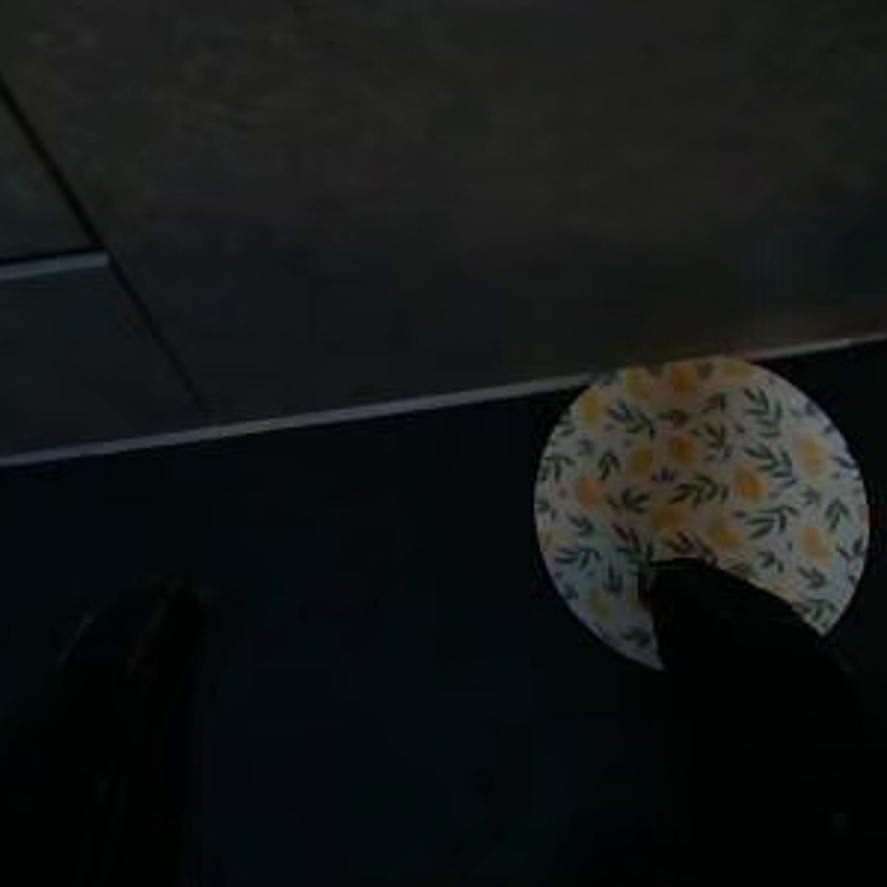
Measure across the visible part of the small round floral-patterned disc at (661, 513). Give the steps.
True span ≈ 18.8 cm
Edges: (541, 539), (857, 471)
Span in pixels = √((857 − 541)² + (539 − 471)²) = 323 px
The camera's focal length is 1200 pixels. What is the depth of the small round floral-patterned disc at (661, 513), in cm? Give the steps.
Distance from the camera = focal length × true span ÷ span in pixels = 1200 × 18.8 ÷ 323 = 69.8 cm
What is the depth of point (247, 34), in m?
0.289
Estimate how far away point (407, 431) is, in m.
0.723
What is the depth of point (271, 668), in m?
0.696
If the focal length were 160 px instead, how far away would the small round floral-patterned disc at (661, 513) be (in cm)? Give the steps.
Distance from the camera = focal length × true span ÷ span in pixels = 160 × 18.8 ÷ 323 = 9.3 cm
